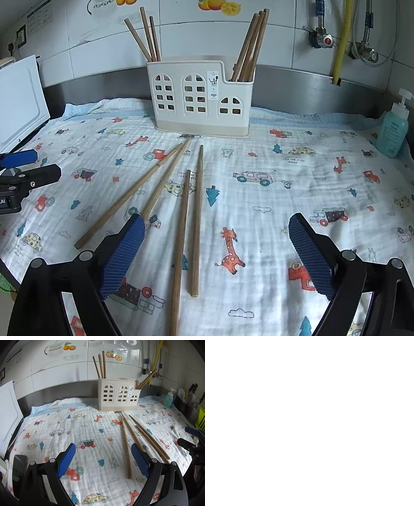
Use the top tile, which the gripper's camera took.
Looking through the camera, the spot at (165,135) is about 37.1 cm away.
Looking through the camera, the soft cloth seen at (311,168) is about 28.0 cm away.
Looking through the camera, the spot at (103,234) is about 20.2 cm away.
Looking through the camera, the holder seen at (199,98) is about 32.5 cm away.
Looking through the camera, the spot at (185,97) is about 32.9 cm away.
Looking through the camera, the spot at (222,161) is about 30.3 cm away.
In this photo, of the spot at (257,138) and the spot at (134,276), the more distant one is the spot at (257,138).
